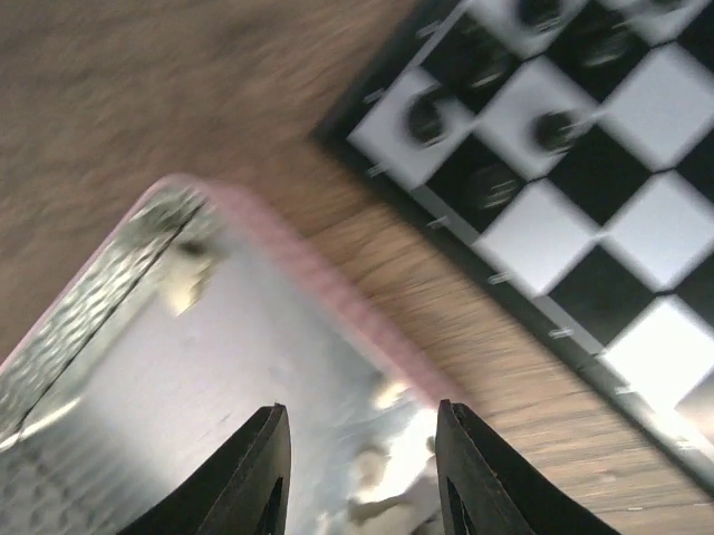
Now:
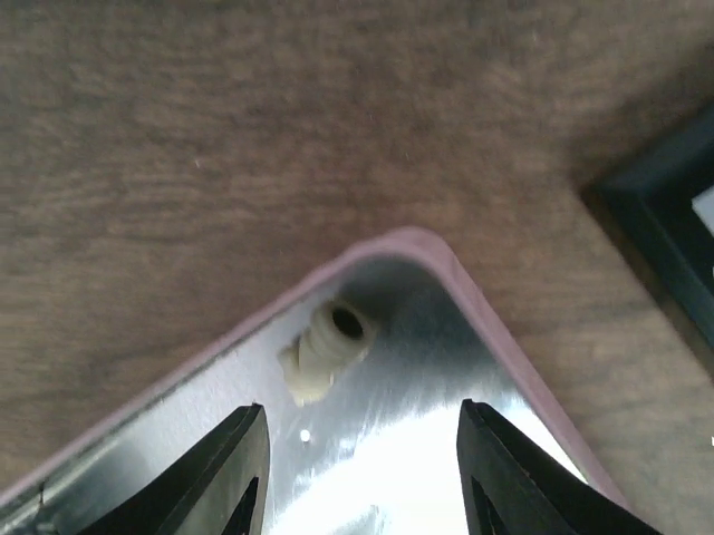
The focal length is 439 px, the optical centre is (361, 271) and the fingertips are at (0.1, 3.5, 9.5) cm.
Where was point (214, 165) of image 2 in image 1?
[98, 177]
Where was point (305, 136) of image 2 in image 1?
[150, 146]
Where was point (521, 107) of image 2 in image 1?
[270, 103]
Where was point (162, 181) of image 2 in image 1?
[66, 193]
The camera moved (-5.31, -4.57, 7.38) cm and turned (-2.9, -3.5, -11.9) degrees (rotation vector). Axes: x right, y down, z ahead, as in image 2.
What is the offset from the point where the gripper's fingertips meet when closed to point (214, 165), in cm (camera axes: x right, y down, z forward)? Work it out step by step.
Match in image 1: (98, 177)
Lens distortion: small
With the camera's turn undone = (98, 177) rotated by (2.9, 3.5, 11.9) degrees = (156, 108)
Parallax in x = 156 - 214 = -58 px
Pixels from centre = 156 - 361 = -205 px
Depth = (focal length * move right - pixels from centre * move ahead) / parallax = (439 * (-5.31) - (-205) * 7.38) / (-58) = (-2331.09 - (-1512.9)) / (-58) = -818.19 / (-58) = 14.1 cm
Right of the camera = (x - centre x) * depth / focal length = (214 - 361) * 14.1 / 439 = -4.7 cm
Down from the camera = (y - centre y) * depth / focal length = (165 - 271) * 14.1 / 439 = -3.4 cm
From the fingertips = (right, down, depth) - fingertips = (-4.7, -3.4, 14.1) - (0.1, 3.5, 9.5) = (-4.8, -6.9, 4.6) cm
If I closed now, would that point be between the fingertips? no
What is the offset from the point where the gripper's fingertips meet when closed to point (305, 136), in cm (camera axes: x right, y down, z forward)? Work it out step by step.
Match in image 1: (150, 146)
Lens distortion: small
With the camera's turn undone = (150, 146) rotated by (2.9, 3.5, 11.9) degrees = (210, 87)
Parallax in x = 210 - 305 = -95 px
Pixels from centre = 210 - 361 = -151 px
Depth = (focal length * move right - pixels from centre * move ahead) / parallax = (439 * (-5.31) - (-151) * 7.38) / (-95) = (-2331.09 - (-1114.38)) / (-95) = -1216.71 / (-95) = 12.8 cm
Right of the camera = (x - centre x) * depth / focal length = (305 - 361) * 12.8 / 439 = -1.6 cm
Down from the camera = (y - centre y) * depth / focal length = (136 - 271) * 12.8 / 439 = -3.9 cm
From the fingertips = (right, down, depth) - fingertips = (-1.6, -3.9, 12.8) - (0.1, 3.5, 9.5) = (-1.7, -7.4, 3.3) cm
If I closed now, would that point be between the fingertips? no
